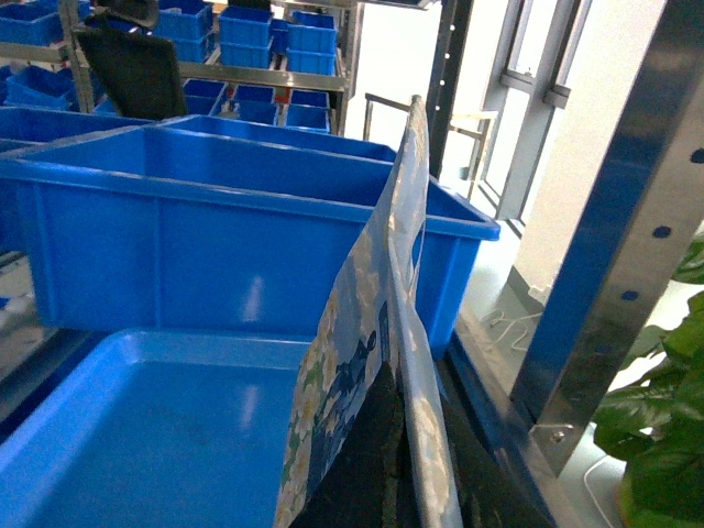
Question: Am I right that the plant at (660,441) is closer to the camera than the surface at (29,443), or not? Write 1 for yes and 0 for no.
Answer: 0

